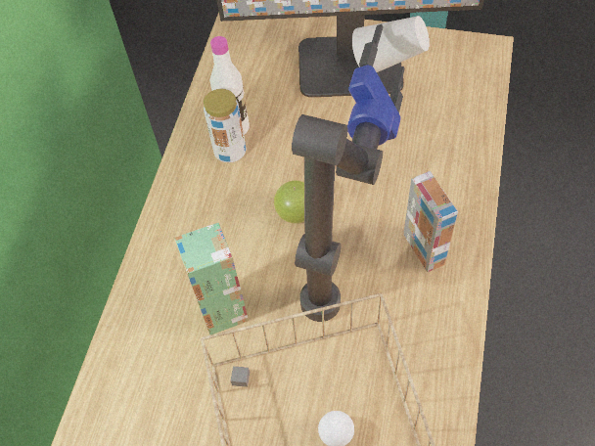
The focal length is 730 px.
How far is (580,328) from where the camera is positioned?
2.15 m

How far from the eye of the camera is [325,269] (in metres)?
1.12

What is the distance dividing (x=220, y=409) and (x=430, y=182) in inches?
19.93

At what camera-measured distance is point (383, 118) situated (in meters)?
1.14

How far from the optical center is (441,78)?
156.8cm

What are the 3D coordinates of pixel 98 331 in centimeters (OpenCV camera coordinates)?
(-34.8, 18.9, 128.7)

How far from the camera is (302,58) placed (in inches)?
63.21

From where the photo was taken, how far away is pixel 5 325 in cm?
156.4

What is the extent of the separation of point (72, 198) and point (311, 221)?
92.1 cm

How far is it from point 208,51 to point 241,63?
3.25 inches

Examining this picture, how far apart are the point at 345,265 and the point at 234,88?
15.51 inches

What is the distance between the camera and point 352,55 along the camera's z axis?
1.58m

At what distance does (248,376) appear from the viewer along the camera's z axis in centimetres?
121.4

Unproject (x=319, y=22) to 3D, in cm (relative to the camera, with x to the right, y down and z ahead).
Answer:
(5.0, -45.2, 167.6)

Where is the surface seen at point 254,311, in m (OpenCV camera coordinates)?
(-0.075, 0.156, 1.292)

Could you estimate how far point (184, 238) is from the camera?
3.667ft
